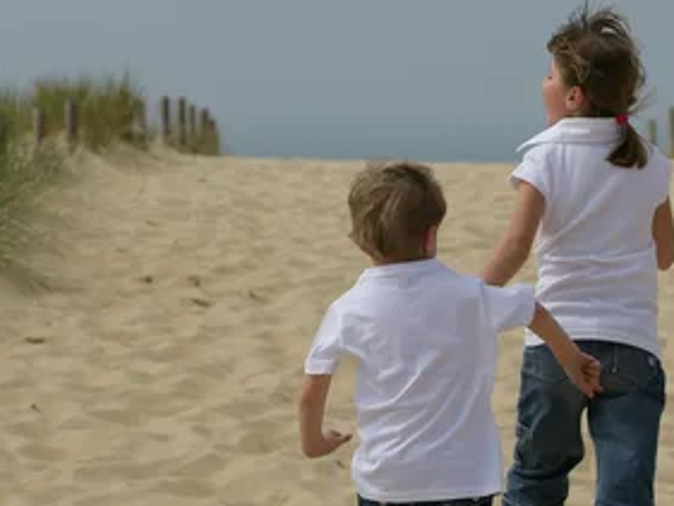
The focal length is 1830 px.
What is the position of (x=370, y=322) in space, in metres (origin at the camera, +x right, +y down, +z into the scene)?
(0.07, 0.14, 3.66)

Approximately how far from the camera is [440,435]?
3653 mm

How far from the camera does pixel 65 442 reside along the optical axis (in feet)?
22.4

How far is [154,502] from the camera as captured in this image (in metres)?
6.02

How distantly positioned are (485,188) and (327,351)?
10.4m

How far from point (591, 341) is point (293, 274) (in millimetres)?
6155

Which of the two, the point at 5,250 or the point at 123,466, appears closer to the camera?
the point at 123,466

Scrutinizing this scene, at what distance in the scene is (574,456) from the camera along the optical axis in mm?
4145

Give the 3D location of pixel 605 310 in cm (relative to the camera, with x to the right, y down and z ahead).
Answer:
(59, 13, 399)

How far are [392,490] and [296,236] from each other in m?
7.91

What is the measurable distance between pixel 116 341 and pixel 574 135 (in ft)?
15.9

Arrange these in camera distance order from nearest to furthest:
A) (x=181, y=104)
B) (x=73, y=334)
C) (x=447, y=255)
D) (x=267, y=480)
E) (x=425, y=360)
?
(x=425, y=360), (x=267, y=480), (x=73, y=334), (x=447, y=255), (x=181, y=104)

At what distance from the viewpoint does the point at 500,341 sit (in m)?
8.42

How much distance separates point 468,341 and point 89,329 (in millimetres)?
5358

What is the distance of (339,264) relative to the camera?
34.2 ft

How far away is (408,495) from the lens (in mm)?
3672

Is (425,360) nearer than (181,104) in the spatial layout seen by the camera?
Yes

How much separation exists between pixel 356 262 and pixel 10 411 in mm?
3671

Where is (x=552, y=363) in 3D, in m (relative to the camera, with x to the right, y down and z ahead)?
(0.47, 0.24, 4.01)

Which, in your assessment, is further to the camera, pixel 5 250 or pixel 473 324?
pixel 5 250

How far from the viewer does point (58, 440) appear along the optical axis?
6852 mm

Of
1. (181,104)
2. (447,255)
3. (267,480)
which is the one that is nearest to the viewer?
(267,480)

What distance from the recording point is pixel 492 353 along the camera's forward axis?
3710 millimetres
